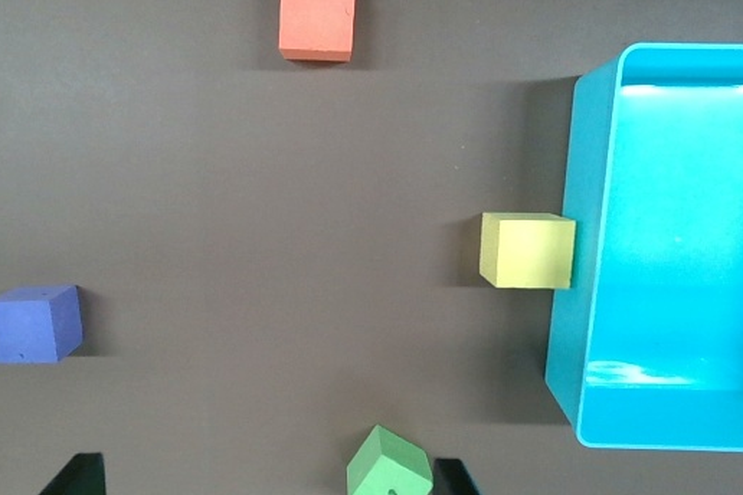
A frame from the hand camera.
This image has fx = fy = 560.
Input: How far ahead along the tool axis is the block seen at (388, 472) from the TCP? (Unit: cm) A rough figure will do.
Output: 34
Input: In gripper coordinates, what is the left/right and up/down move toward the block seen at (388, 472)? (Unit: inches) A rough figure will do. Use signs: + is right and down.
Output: [+3, +7]
